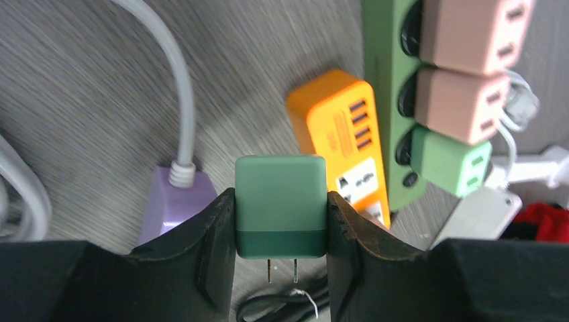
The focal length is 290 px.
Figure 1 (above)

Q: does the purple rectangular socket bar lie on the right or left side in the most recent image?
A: left
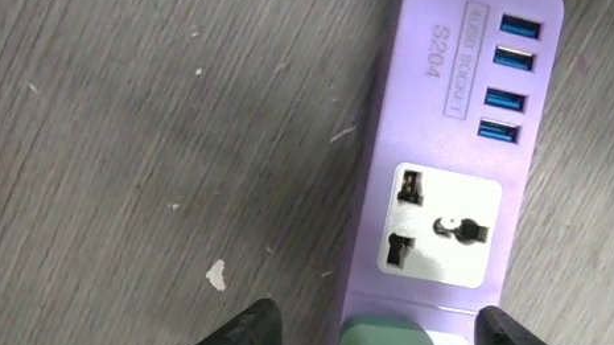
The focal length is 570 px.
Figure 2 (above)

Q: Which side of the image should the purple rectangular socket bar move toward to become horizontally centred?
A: left
